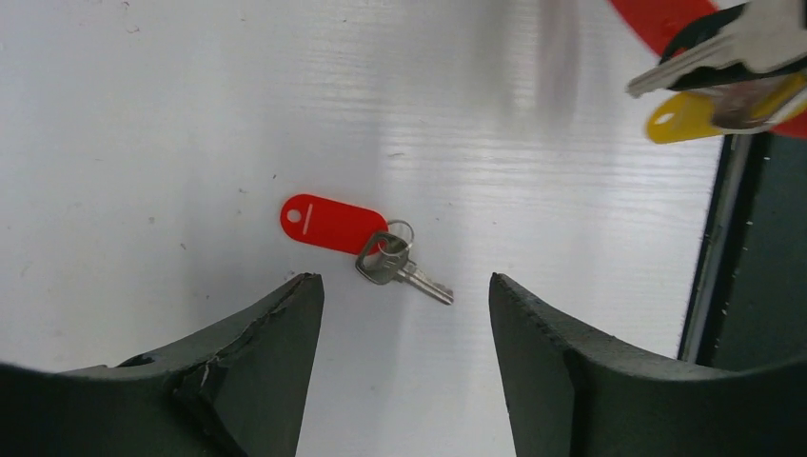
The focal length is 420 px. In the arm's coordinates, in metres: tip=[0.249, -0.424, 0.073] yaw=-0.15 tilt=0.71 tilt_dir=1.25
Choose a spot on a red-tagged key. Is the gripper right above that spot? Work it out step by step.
Red-tagged key: at (328, 224)
Where the gripper would land: (391, 253)
Offset right in the image ~ -0.028 m
Offset up in the image ~ 0.014 m
Image right, in the arm's axes = (cos(yaw), sin(yaw)) = (cos(-0.15), sin(-0.15)) = (0.989, -0.149)
Image up, in the arm's axes = (-sin(yaw), cos(yaw)) = (0.149, 0.989)
Move = offset right * image right + offset up * image up = -0.028 * (0.989, -0.149) + 0.014 * (0.149, 0.989) = (-0.026, 0.018) m
Goal = tip + move = (0.249, -0.424) + (-0.026, 0.018) = (0.223, -0.406) m
Length of the move = sqrt((-0.026)**2 + 0.018**2) = 0.032 m
Lined up (within 0.02 m)? 0.032 >= 0.02, so no
